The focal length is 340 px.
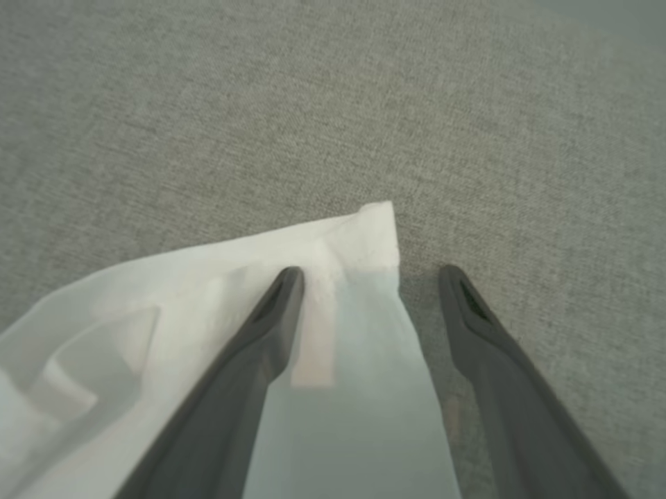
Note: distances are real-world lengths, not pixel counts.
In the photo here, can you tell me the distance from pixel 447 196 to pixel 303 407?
0.07 meters

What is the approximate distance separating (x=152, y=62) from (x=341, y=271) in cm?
9.1

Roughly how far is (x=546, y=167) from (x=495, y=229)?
3.0 cm

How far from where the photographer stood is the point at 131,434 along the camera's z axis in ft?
0.29

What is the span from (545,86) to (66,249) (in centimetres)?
16.3

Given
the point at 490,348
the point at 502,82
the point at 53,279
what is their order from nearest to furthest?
the point at 490,348, the point at 53,279, the point at 502,82

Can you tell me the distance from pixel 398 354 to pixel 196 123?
0.299ft

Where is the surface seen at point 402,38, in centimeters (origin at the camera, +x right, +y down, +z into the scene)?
(2.5, -7.6, 12.0)

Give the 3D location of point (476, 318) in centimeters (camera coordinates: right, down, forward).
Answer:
(3.4, 1.6, 8.0)

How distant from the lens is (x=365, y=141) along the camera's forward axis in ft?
0.35

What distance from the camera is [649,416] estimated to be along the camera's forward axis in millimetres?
92

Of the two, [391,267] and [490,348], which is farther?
[391,267]

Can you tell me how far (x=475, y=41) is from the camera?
121 millimetres

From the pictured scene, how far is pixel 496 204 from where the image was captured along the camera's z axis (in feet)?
0.34

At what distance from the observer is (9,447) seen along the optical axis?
86mm

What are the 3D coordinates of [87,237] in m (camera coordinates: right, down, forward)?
(-0.068, -0.003, 0.098)

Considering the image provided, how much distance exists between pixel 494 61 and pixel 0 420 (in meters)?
0.18

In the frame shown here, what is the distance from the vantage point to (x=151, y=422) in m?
0.09

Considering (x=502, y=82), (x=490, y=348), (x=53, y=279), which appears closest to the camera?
(x=490, y=348)

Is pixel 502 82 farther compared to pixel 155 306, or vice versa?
pixel 502 82

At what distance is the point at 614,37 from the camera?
126 millimetres

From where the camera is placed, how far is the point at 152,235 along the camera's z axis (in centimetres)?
9.8
